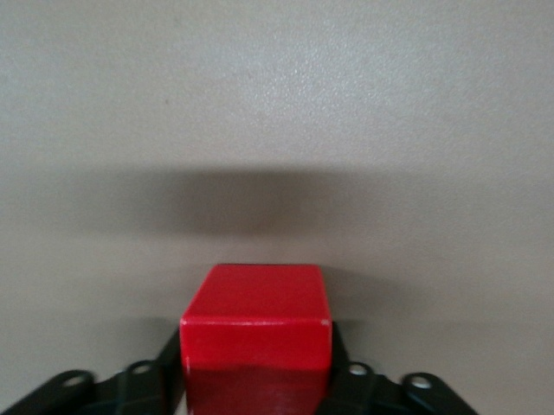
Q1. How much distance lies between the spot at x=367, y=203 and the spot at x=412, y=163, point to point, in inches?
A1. About 1.0 in.

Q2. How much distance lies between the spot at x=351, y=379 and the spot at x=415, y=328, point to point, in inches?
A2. About 2.4 in.

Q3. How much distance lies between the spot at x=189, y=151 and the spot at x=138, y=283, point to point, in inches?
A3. About 2.6 in.

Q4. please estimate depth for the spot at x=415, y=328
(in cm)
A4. About 15.6 cm.

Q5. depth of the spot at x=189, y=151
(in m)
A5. That's 0.141 m.

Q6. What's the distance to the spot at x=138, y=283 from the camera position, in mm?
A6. Maybe 155 mm.

